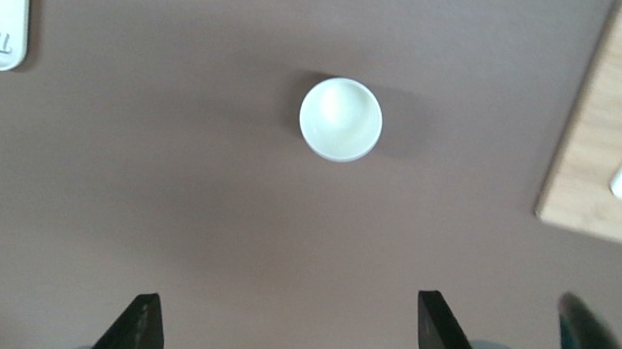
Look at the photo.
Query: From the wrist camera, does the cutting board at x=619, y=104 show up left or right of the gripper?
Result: right
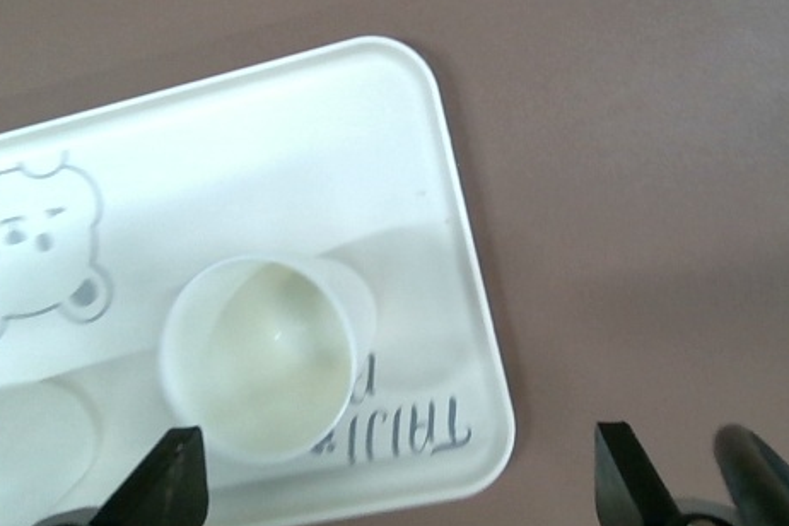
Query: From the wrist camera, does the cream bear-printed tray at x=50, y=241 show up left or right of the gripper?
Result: left
